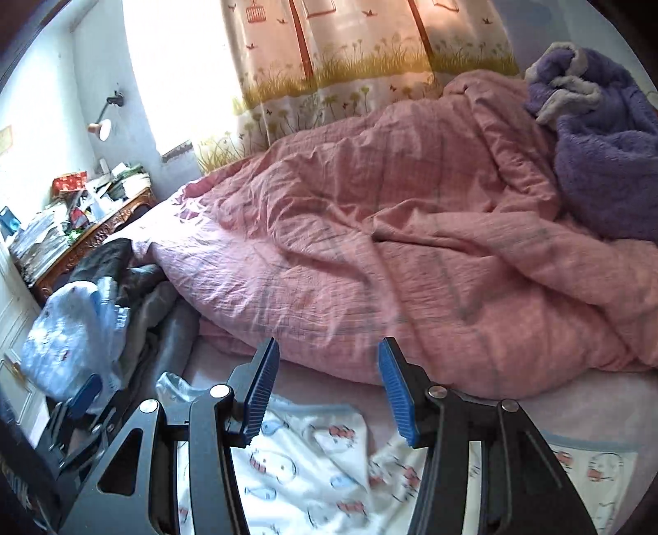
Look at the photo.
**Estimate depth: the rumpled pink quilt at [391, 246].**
27.0 centimetres

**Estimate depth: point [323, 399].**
24.1 centimetres

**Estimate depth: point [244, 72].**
72.7 centimetres

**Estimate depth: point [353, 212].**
39.5 centimetres

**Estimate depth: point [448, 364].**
18.3 centimetres

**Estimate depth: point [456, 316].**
21.0 centimetres

